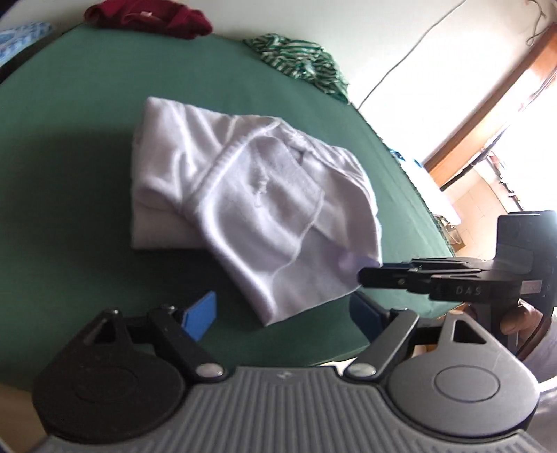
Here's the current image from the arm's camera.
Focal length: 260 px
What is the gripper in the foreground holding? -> Nothing
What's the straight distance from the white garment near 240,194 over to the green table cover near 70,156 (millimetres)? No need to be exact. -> 160mm
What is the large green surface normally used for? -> Supporting things placed on it
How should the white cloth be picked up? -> Pinch a raised fold and lift gently
